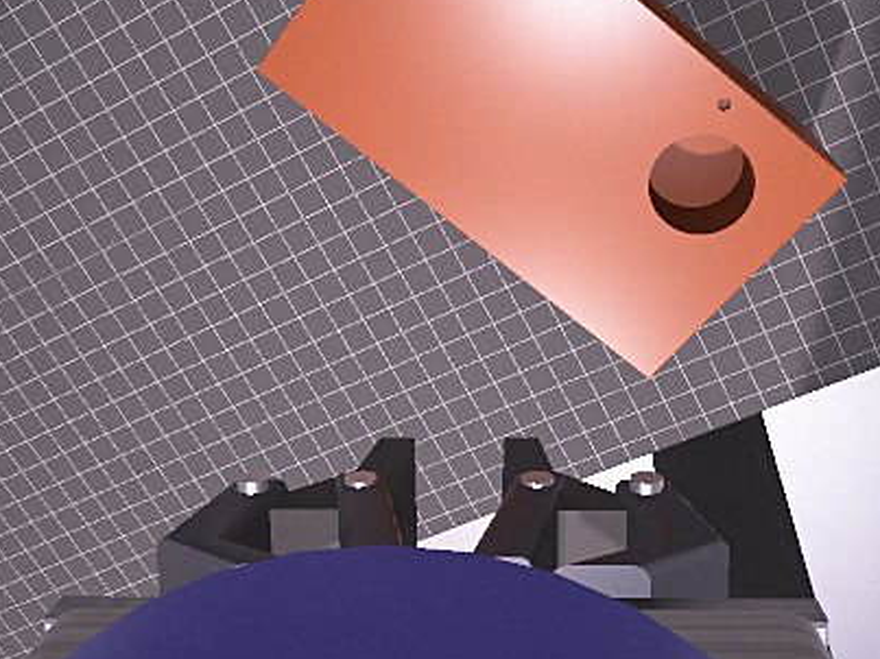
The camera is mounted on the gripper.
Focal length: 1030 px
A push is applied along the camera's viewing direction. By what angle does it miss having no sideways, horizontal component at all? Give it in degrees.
26°

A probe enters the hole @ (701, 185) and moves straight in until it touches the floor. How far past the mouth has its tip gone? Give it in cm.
3.5 centimeters

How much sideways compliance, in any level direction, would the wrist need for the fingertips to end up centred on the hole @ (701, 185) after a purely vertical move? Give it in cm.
6.2 centimeters

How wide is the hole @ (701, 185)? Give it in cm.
4.0 centimeters

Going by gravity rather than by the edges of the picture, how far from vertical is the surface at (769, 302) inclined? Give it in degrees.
90°

